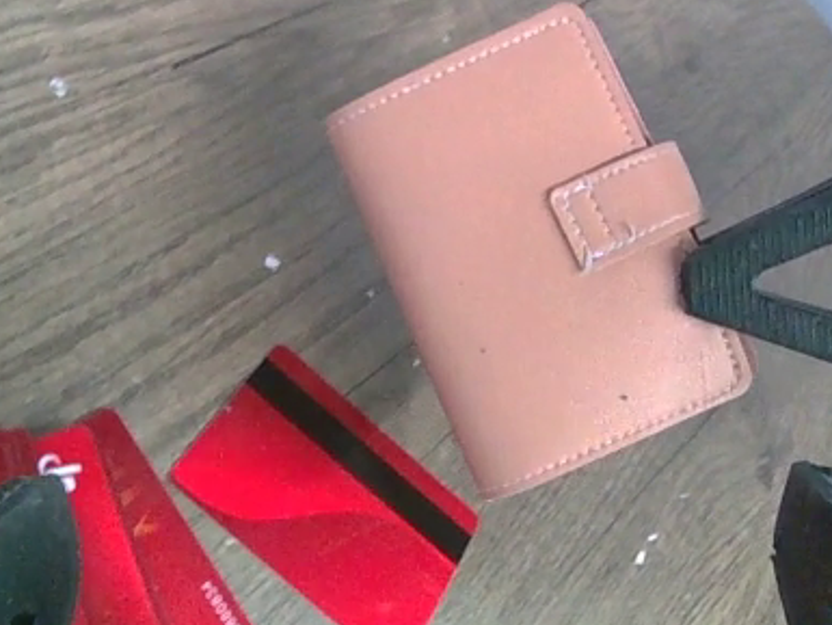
How wide is the red cards from the gripper's point of view?
=> about 2.1 in
Looking at this picture, how long is the red cards?
=> about 3.4 in
How far away does the red cards sit from the point where this was shot?
=> about 10.0 in
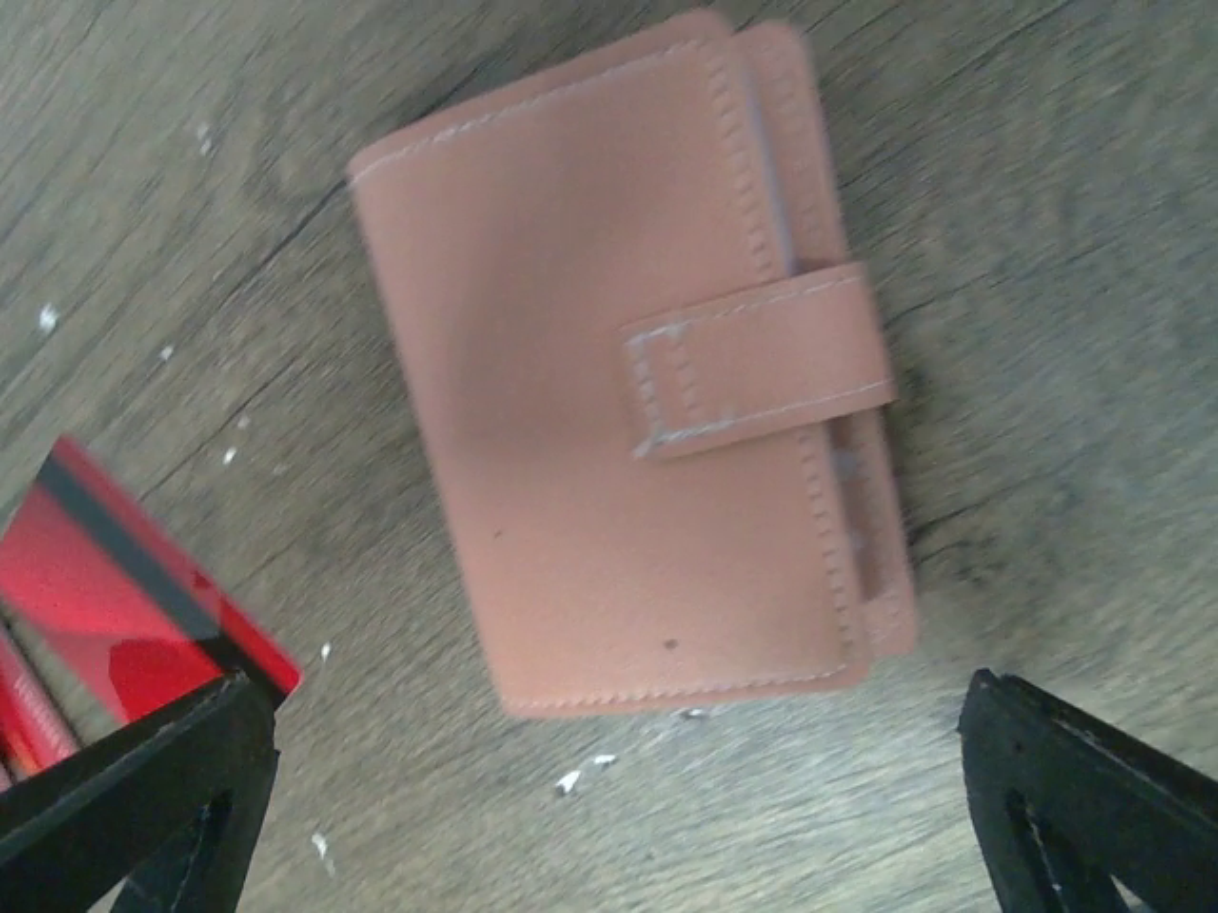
How wide is the strap-closed card holder from the gripper's point of view?
=> about 3.1 in
How far away does the strap-closed card holder sit from the point where this was shot?
=> about 4.7 in
